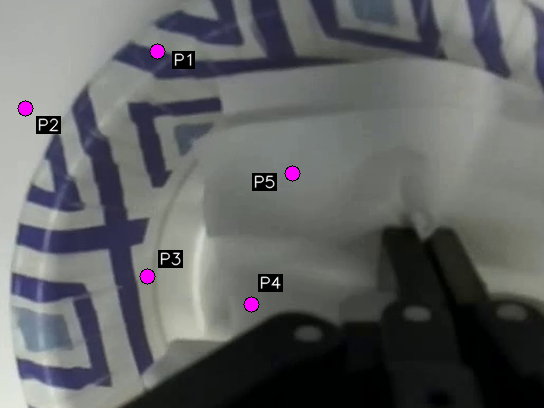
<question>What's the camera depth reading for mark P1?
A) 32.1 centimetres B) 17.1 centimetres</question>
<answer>B</answer>
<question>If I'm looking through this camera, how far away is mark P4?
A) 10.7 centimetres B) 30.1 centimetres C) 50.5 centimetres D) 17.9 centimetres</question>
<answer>D</answer>
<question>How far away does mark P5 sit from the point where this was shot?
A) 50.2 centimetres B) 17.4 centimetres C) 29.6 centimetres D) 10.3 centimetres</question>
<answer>B</answer>
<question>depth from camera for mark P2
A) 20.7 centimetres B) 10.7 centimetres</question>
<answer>A</answer>
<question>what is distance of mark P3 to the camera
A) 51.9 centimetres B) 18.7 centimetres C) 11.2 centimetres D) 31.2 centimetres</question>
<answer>B</answer>
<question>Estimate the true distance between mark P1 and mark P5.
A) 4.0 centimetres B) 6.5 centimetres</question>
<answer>A</answer>
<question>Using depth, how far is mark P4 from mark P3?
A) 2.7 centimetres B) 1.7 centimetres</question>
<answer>A</answer>
